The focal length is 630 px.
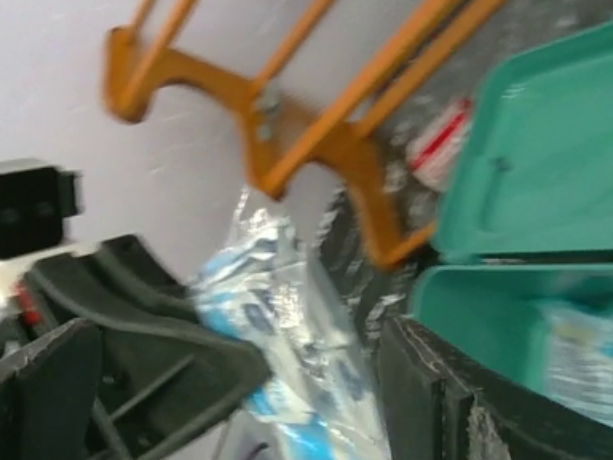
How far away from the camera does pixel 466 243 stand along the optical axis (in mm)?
421

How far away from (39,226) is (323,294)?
162mm

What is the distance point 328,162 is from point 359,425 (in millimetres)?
447

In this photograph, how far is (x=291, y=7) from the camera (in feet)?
2.255

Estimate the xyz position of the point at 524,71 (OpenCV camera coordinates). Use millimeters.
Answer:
(155, -113, 462)

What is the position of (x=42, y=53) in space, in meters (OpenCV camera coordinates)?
(-0.253, -0.169, 0.594)

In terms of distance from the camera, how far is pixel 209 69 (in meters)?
0.587

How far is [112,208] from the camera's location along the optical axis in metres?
0.666

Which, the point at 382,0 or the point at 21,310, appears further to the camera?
the point at 382,0

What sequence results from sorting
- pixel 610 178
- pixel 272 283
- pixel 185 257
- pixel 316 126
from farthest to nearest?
pixel 185 257 → pixel 316 126 → pixel 610 178 → pixel 272 283

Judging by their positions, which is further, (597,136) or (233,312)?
(597,136)

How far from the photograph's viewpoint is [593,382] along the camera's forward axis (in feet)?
1.334

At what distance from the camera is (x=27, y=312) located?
0.269 metres

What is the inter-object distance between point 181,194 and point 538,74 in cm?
39.3

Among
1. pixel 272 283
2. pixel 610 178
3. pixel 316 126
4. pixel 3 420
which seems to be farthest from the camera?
pixel 316 126

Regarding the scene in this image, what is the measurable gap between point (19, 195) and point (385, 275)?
41.6 centimetres

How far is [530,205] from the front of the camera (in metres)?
0.412

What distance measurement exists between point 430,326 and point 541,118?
0.529ft

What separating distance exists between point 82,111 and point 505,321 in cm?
44.5

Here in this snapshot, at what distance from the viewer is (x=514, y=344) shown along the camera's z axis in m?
0.464

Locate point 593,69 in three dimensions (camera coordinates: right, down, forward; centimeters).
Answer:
(18.6, -10.4, 42.1)

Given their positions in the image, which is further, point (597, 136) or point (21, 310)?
point (597, 136)

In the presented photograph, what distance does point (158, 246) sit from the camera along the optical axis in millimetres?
701
